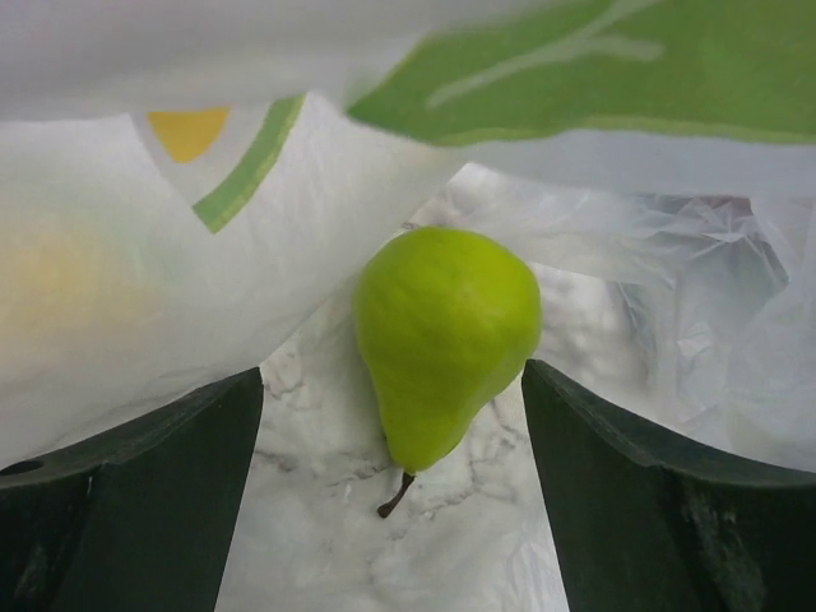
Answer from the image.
the green pear at (446, 338) lateral offset from jaws (centimetres): right by 1.8
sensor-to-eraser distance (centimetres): not in this picture
